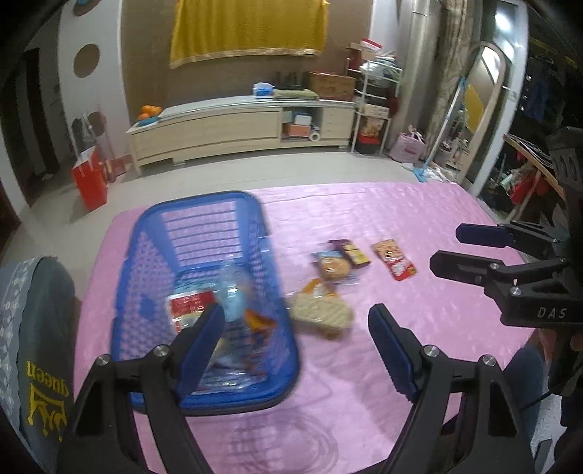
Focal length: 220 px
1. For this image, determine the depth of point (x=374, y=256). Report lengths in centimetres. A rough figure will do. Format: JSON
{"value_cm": 41}
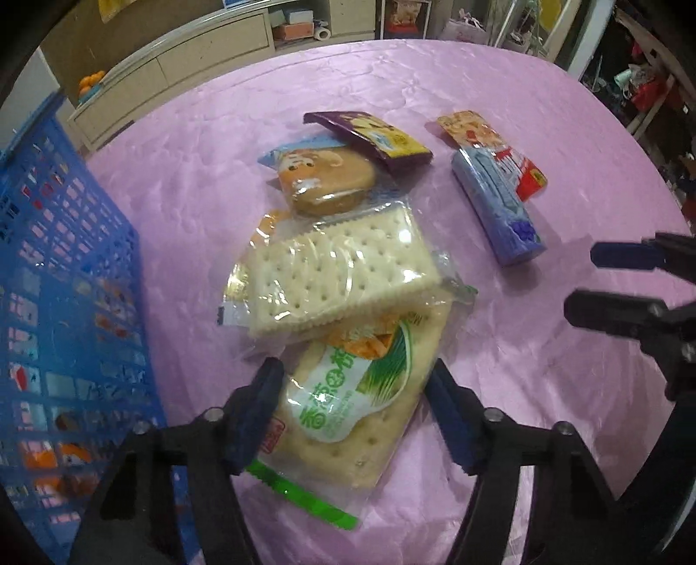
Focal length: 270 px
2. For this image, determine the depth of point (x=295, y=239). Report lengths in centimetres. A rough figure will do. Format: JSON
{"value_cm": 10}
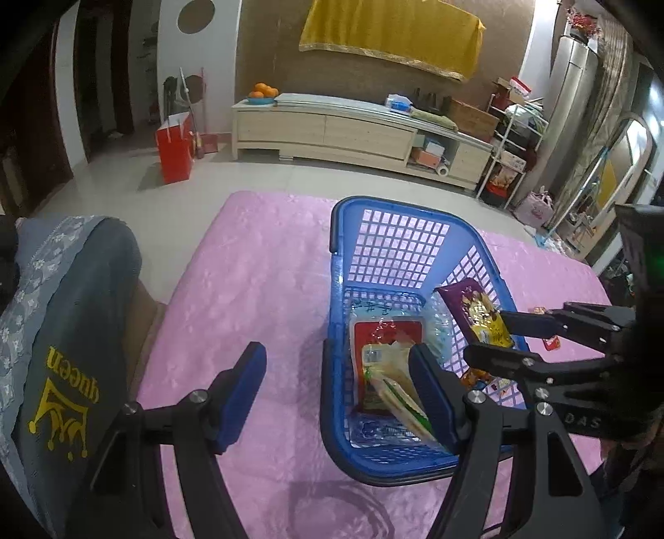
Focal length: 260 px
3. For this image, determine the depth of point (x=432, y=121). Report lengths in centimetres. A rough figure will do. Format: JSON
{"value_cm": 129}
